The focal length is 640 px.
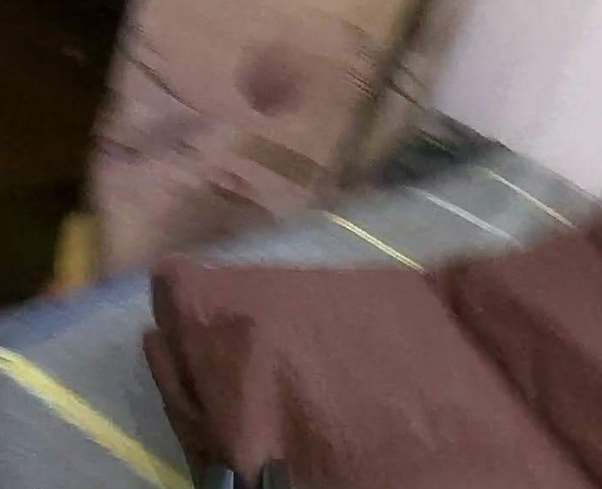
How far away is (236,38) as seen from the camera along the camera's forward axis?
553 mm

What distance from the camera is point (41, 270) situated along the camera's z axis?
898 mm

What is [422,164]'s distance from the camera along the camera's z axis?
2.162 feet

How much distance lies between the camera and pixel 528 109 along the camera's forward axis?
67.0 centimetres

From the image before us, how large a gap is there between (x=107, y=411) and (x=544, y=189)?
1.615 ft

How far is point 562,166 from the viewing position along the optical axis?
66.9 cm

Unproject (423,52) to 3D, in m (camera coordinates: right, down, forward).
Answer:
(0.125, -0.198, 0.635)

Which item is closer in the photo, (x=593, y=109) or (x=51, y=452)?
(x=51, y=452)

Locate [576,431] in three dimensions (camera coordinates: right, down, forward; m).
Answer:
(0.123, 0.079, 0.258)

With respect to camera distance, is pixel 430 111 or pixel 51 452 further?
pixel 430 111

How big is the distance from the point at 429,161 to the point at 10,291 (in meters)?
0.613

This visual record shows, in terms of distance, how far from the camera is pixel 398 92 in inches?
25.35

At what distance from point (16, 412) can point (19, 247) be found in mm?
707

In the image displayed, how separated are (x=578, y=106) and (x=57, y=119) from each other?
62.3cm

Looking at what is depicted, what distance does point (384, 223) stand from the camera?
0.417 meters

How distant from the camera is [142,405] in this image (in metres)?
0.227

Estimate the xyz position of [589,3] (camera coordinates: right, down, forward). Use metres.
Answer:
(0.302, -0.258, 0.598)

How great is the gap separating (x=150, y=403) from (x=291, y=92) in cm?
39.2

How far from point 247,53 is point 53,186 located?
411mm

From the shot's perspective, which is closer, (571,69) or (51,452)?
(51,452)

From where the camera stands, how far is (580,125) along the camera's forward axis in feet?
2.116
